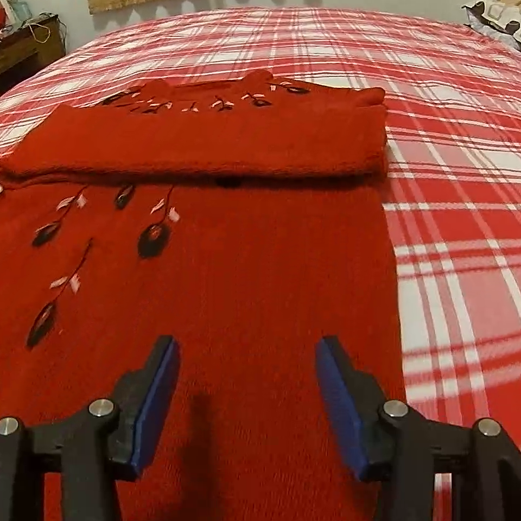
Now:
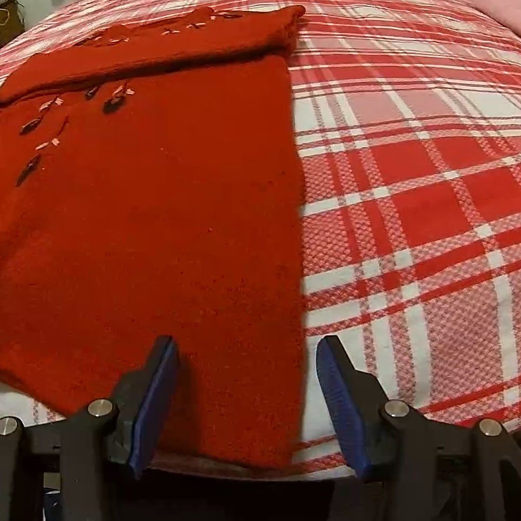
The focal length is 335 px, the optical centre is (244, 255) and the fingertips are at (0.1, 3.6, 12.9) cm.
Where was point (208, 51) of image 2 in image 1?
[280, 168]
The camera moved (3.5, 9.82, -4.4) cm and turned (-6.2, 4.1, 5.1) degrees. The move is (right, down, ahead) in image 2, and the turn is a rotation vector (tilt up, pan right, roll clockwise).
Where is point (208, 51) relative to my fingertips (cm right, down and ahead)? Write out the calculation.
Same point in image 1: (280, 168)
Lens distortion: too large to triangulate
Estimated depth ≈ 26.2 cm
Right of the camera ≈ -3.3 cm
Down from the camera ≈ -18.6 cm
From the fingertips = (right, down, depth) − fingertips = (-3.3, -18.6, 26.2) − (0.1, 3.6, 12.9) = (-3.4, -22.2, 13.3) cm
Between the fingers? no
